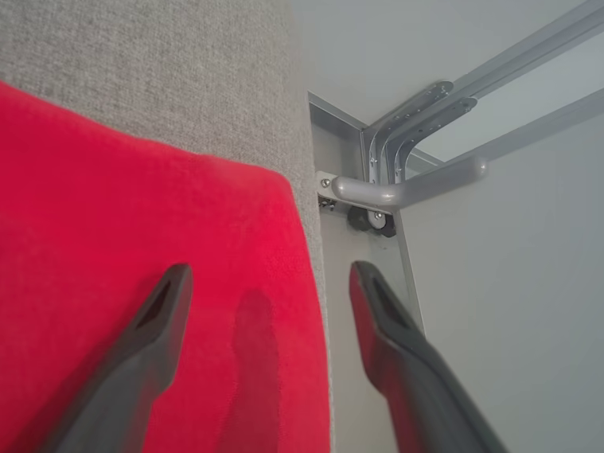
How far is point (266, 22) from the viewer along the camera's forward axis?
20.5 centimetres

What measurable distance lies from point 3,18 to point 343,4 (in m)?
0.552

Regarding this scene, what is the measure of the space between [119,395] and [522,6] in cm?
72.1

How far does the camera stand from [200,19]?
168 millimetres

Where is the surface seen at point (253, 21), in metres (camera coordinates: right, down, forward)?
(-0.025, -0.106, 0.197)

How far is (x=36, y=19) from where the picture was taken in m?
0.113

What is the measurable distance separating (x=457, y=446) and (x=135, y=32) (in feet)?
0.518

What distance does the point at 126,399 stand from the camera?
0.067 meters

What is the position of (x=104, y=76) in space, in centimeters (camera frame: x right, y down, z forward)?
(-6.8, -5.2, 12.7)

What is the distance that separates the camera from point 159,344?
0.078 m

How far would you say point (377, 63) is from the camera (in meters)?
0.692

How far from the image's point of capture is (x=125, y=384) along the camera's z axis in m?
0.068

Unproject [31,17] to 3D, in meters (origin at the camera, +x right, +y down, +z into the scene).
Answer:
(-0.086, -0.067, 0.112)

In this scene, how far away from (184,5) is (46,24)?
6.4 centimetres

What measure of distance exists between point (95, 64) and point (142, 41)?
25mm

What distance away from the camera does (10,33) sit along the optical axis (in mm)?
107

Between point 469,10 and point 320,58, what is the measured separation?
0.770 feet

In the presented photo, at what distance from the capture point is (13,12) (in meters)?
0.108
